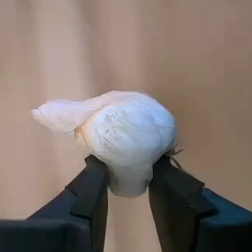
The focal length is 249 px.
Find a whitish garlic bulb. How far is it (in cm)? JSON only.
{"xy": [123, 137], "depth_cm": 9.1}
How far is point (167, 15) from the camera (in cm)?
18.4
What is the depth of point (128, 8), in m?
0.19
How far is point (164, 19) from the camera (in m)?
0.18
